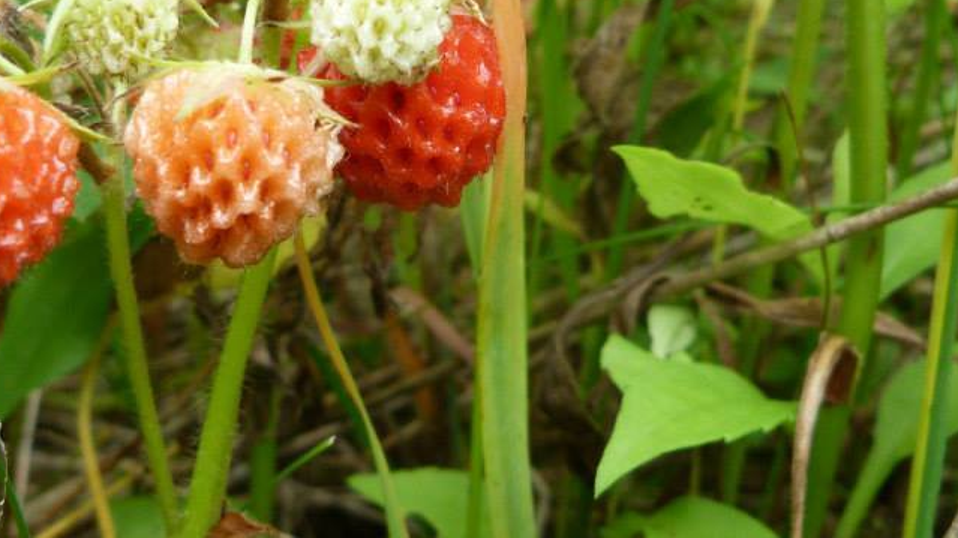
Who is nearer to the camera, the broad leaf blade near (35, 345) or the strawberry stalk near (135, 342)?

the strawberry stalk

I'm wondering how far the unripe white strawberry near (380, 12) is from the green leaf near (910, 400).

about 7 cm

